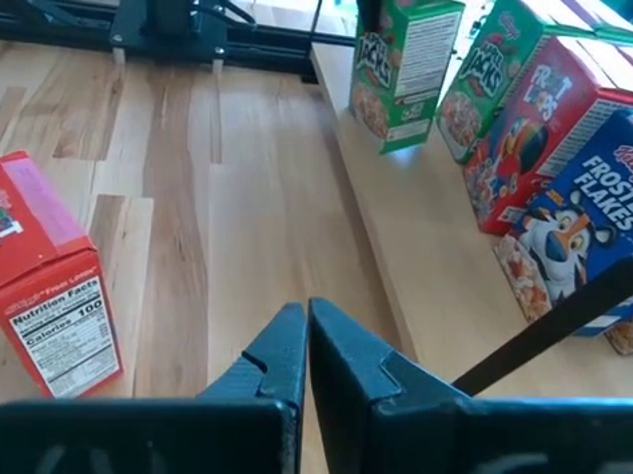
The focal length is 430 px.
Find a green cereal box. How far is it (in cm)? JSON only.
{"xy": [402, 52], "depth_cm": 29.7}
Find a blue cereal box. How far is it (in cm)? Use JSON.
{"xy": [608, 214], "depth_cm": 22.5}
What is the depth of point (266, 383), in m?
0.06
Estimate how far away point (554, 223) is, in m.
0.26
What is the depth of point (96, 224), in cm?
32.4
